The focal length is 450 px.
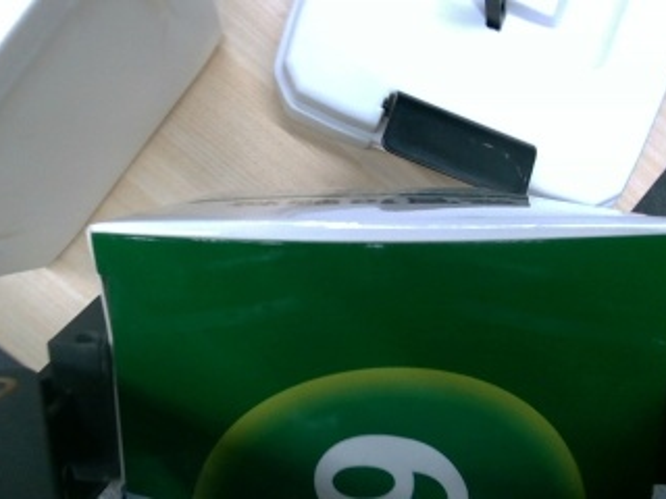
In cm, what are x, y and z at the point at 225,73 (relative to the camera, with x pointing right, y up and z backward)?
(-5.4, 8.9, -22.5)

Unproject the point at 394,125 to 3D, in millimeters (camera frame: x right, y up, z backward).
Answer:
(25, 52, -190)

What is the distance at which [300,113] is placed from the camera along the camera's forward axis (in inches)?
8.39

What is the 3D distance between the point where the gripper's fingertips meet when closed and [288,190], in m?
0.126

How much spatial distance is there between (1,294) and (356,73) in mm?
206

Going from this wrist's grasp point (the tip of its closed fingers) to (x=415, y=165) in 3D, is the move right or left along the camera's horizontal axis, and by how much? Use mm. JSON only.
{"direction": "right", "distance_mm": 36}

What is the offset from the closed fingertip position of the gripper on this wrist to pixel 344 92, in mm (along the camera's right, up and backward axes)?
(0, 77, -90)

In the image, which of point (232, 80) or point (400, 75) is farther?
point (232, 80)

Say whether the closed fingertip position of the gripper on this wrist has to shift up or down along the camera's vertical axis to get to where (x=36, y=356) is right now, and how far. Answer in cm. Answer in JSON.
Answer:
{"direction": "down", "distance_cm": 4.8}

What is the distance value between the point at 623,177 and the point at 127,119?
0.731ft

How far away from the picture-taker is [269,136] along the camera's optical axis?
0.748ft

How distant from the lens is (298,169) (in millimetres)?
230

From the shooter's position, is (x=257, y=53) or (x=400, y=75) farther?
(x=257, y=53)

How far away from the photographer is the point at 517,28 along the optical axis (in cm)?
21.1

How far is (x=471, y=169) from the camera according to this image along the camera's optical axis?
19.2 centimetres

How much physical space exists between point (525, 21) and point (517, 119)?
1.87 inches

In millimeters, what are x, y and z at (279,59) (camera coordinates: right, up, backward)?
(-25, 89, -210)

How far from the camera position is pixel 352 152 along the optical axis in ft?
0.758

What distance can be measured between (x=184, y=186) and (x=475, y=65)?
15.0 cm

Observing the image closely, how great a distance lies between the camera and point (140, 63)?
0.164 meters

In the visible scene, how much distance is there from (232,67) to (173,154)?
53mm

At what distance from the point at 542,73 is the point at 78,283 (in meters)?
0.246

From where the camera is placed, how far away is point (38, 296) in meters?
0.223

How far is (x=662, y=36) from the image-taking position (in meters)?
0.213
